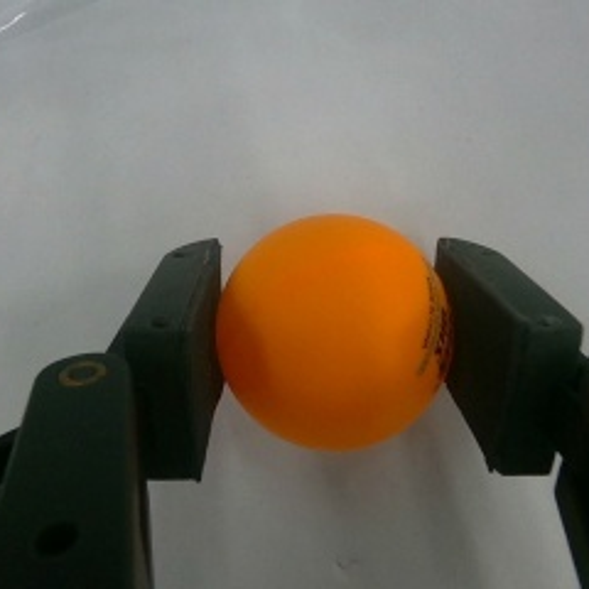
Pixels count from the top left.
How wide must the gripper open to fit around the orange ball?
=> 3.9 cm
